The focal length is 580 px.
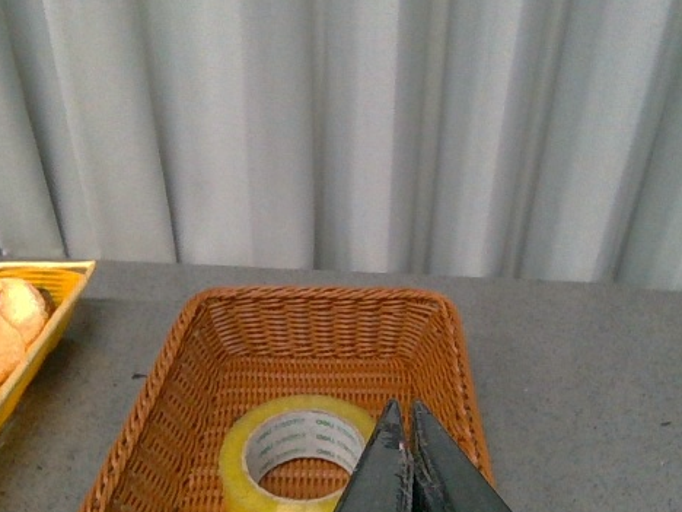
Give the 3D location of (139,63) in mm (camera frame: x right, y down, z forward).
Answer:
(-210, -199, 610)

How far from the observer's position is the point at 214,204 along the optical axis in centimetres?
69.3

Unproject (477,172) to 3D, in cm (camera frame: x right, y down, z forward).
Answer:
(15.4, -9.4, 66.4)

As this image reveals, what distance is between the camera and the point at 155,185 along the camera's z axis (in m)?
0.675

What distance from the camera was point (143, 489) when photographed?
14.63 inches

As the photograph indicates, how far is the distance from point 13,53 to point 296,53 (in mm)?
306

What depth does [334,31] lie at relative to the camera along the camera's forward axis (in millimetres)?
611

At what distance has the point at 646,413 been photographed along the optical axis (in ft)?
1.623

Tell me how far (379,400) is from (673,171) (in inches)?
17.50

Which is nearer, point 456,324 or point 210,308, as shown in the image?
point 456,324

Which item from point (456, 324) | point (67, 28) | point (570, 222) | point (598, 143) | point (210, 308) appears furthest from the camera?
point (570, 222)

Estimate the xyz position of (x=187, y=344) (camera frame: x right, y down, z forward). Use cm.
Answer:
(-13.1, 7.6, 49.3)

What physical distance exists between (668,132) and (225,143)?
495 mm

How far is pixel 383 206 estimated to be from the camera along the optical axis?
683 millimetres

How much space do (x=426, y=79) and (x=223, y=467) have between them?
0.459m

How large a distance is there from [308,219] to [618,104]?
0.357 meters

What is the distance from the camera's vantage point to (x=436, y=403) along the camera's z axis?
44.8 centimetres

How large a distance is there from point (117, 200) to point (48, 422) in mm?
284

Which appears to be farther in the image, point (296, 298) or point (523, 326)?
point (523, 326)

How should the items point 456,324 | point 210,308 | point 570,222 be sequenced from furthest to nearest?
point 570,222 > point 210,308 > point 456,324

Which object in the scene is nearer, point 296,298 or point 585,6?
point 296,298

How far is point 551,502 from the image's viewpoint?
1.352 ft

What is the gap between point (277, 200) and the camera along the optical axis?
67.6 centimetres
